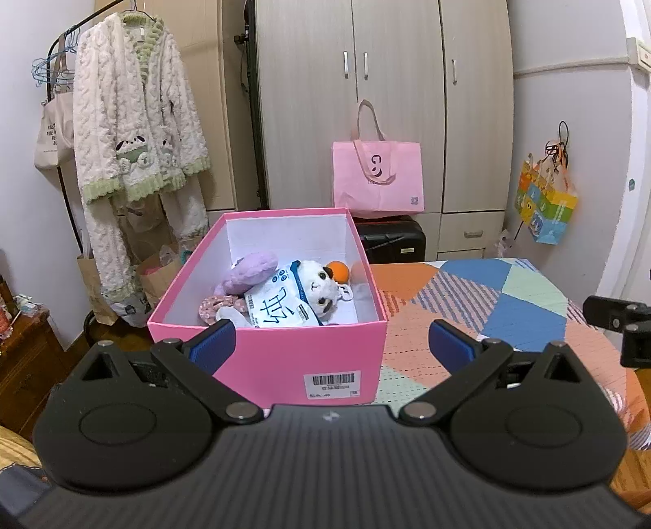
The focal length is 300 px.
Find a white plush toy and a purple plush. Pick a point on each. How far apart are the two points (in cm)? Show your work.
White plush toy: at (301, 292), depth ≈ 34.6 cm
Purple plush: at (254, 269), depth ≈ 33.8 cm
Difference across the image ≈ 6.0 cm
Depth difference = 34.6 - 33.8 = 0.8 cm
Distance = √(difference across the image² + depth difference²) = √(6.0² + 0.8²) = 6.1 cm
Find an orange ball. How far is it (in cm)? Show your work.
Location: (344, 274)
Edges: (334, 261), (345, 283)
Size in pixels = √((345 - 334)² + (283 - 261)²) = 25 px
Actual size ≈ 3.8 cm
Depth = focal length × actual size / size in pixels = 300 × 3.8 / 25 = 45.6 cm
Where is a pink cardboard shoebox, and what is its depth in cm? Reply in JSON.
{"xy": [328, 364], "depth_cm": 24.4}
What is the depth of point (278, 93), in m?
0.987
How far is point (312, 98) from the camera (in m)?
1.003
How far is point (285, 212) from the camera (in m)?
0.482
